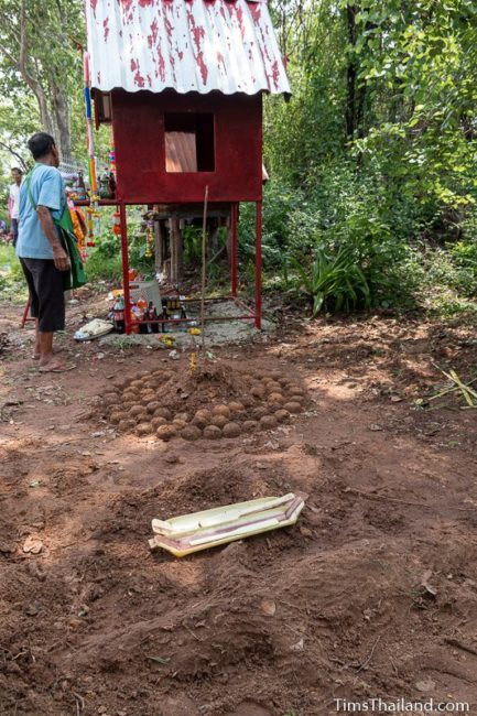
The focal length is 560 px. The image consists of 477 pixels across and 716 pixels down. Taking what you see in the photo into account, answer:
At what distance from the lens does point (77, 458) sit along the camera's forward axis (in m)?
3.38

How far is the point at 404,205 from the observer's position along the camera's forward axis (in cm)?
774

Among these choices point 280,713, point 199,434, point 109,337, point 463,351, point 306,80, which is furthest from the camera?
point 306,80

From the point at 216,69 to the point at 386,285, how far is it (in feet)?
10.3

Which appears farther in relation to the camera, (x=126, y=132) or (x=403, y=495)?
(x=126, y=132)

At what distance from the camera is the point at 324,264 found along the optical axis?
6930 mm

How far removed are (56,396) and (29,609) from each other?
2.64 m

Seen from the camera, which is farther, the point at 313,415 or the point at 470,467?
the point at 313,415

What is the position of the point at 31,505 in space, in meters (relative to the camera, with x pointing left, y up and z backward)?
(1.06, -0.75, -2.83)

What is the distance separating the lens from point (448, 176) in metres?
5.96

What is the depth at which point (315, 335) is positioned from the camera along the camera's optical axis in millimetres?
6191

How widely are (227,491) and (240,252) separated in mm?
6382

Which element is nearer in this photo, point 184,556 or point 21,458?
point 184,556

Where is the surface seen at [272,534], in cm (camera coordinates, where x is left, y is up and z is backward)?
(-16, -81, -254)

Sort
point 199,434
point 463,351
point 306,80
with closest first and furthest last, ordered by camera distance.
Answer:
point 199,434
point 463,351
point 306,80

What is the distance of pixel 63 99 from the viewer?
44.9ft

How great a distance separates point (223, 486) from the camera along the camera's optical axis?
2.94 m

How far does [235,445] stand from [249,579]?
4.73 ft

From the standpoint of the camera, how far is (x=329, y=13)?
412 inches

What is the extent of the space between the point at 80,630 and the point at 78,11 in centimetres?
1459

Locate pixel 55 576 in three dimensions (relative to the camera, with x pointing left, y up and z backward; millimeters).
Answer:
(755, -903, -2293)

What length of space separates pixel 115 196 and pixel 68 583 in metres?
4.38

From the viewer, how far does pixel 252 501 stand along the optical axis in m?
2.71
